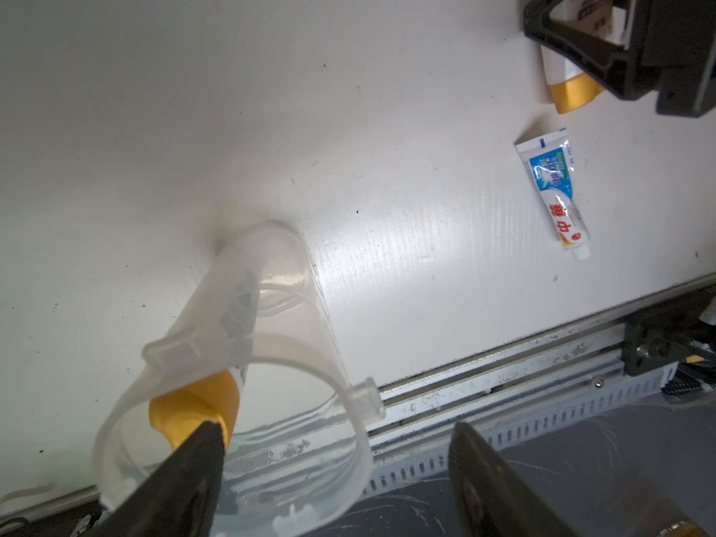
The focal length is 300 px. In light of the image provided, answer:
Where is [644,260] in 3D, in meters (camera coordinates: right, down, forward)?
(0.250, -0.007, 0.282)

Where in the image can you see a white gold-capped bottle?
(195, 404)

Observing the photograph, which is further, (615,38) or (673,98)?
(615,38)

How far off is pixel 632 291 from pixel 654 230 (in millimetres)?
54

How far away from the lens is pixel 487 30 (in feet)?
0.61

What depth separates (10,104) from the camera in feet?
0.47

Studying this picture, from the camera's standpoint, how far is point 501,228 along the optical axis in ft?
0.78

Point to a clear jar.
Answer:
(280, 325)

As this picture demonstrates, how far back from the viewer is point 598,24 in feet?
0.58

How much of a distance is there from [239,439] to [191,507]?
0.21m

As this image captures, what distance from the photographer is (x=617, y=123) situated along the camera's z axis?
227 millimetres

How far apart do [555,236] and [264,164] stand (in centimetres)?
23.0

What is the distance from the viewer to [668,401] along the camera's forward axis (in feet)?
1.20

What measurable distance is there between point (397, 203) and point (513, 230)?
99 mm

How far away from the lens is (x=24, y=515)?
0.776ft

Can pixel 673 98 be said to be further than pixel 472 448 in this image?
Yes

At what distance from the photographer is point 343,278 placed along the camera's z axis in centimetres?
22.4

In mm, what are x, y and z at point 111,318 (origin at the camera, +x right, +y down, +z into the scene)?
(-172, 33, 196)

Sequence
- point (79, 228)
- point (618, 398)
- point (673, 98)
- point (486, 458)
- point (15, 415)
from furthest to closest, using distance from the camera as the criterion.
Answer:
point (618, 398) → point (15, 415) → point (79, 228) → point (673, 98) → point (486, 458)
